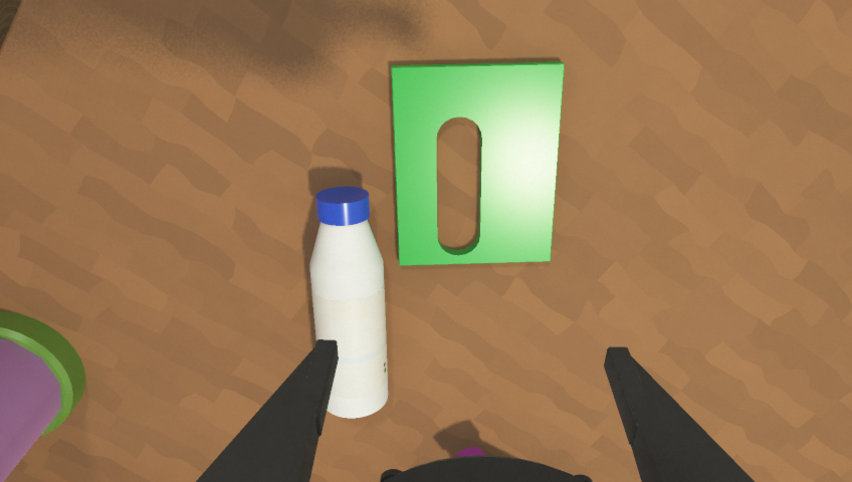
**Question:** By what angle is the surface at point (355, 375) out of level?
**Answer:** 9°

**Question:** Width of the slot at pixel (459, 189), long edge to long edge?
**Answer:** 2.6 centimetres

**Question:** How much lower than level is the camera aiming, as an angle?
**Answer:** 67°

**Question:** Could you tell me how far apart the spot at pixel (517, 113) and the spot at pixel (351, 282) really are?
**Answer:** 13.4 centimetres

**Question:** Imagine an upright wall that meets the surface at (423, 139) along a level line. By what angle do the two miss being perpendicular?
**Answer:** 0°

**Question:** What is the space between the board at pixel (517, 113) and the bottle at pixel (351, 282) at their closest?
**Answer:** 1.2 centimetres

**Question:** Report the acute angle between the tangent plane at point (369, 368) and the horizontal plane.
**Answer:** 33°

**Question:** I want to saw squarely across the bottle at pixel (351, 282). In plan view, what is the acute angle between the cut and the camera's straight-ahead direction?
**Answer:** 90°

